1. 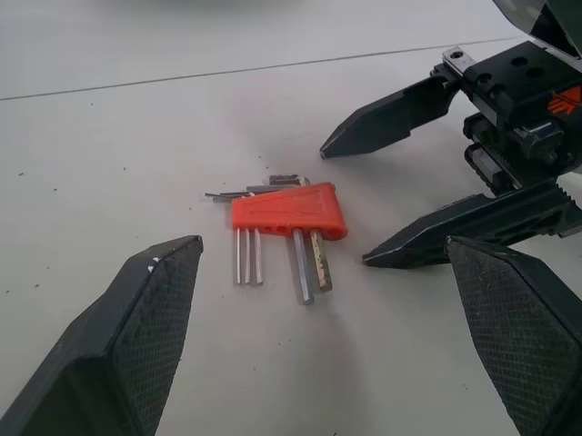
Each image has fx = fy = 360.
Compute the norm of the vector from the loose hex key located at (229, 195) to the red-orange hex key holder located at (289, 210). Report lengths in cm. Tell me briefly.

Around 3.0cm.

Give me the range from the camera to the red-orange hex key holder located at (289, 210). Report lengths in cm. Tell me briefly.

Approximately 16.7cm.

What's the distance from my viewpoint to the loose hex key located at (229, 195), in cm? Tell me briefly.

Looks like 17.3cm.

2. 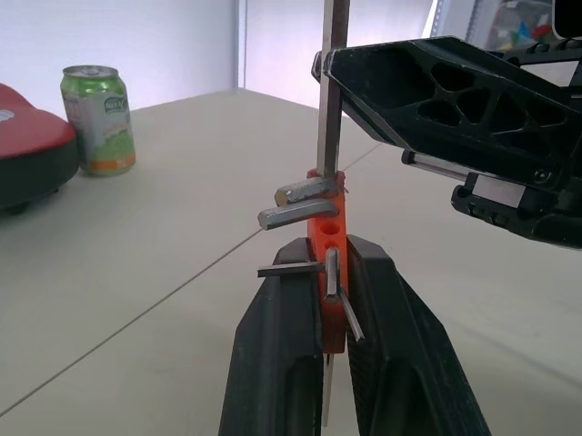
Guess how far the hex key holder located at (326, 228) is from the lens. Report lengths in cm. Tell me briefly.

8.7cm from the camera.

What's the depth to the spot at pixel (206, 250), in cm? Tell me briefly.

Around 31.4cm.

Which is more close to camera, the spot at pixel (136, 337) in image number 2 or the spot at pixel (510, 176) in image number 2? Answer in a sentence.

The spot at pixel (510, 176) in image number 2 is nearer.

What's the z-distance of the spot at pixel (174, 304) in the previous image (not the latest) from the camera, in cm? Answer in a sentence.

Its depth is about 8.0cm.

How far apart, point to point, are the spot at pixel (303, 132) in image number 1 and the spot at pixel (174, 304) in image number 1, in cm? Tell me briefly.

Just about 15.9cm.

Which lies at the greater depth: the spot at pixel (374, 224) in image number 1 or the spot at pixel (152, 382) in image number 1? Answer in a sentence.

The spot at pixel (374, 224) in image number 1, it's more distant.

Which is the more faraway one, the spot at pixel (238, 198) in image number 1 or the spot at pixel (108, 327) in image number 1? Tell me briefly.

the spot at pixel (238, 198) in image number 1

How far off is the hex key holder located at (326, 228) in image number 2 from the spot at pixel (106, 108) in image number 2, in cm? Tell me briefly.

Approximately 38.1cm.

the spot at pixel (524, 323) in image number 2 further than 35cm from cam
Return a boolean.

False

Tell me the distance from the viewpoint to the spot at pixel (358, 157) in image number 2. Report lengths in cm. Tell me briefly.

Approximately 52.5cm.

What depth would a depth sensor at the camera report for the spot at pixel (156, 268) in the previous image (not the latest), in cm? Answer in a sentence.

That's 7.2cm.

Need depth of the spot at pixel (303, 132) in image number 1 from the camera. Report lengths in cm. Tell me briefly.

About 21.7cm.

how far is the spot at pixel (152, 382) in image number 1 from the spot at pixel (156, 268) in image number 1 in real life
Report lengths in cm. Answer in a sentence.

They're about 2.2cm apart.

